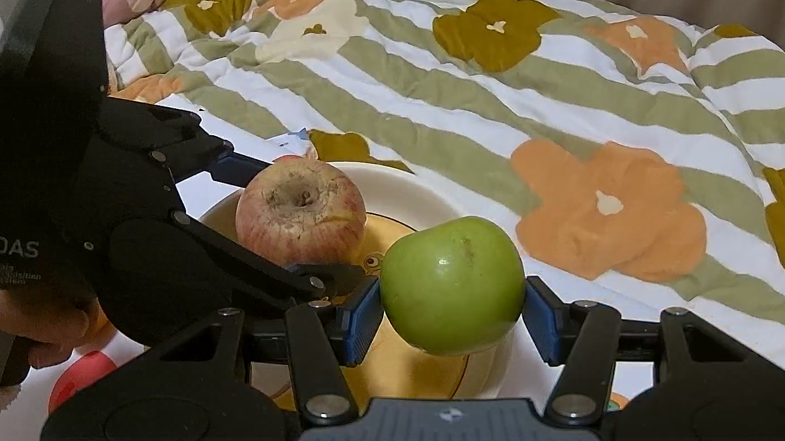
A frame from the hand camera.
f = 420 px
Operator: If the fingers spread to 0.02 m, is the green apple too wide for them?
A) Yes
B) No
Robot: A) Yes
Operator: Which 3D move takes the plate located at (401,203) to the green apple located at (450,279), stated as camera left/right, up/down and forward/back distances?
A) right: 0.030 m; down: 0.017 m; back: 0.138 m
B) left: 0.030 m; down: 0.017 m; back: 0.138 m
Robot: A) right: 0.030 m; down: 0.017 m; back: 0.138 m
